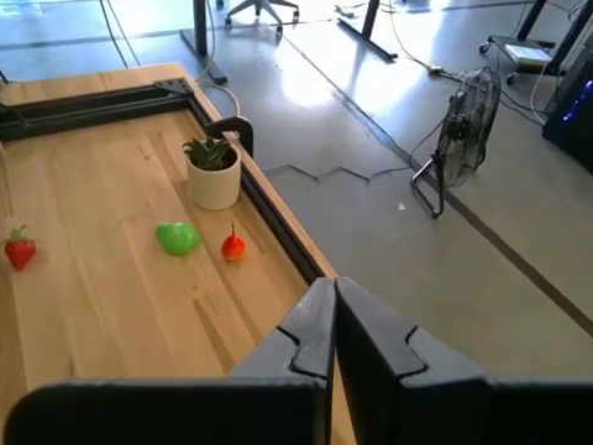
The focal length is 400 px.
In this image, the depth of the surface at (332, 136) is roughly 2.30 metres.
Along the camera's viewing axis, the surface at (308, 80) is 2.73 metres out.
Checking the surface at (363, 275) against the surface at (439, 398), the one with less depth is the surface at (439, 398).
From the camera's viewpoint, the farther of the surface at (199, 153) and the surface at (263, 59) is the surface at (263, 59).
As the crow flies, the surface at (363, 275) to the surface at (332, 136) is 0.98 metres.
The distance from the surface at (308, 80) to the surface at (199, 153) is 2.35 metres.
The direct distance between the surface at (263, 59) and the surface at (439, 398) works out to 3.07 metres.
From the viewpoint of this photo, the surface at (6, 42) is 2.56 metres away.
